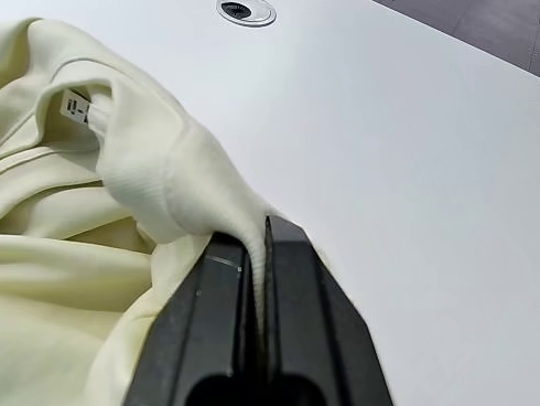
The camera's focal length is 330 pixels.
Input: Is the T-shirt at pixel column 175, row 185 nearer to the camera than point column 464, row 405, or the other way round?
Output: I'd say the T-shirt at pixel column 175, row 185.
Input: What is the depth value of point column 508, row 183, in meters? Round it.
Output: Approximately 0.25 meters.
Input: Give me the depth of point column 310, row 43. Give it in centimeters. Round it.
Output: It's 31 centimeters away.
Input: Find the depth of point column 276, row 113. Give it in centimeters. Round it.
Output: Roughly 25 centimeters.
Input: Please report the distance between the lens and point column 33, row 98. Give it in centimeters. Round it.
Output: Estimated at 15 centimeters.
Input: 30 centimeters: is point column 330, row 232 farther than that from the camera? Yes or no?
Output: no
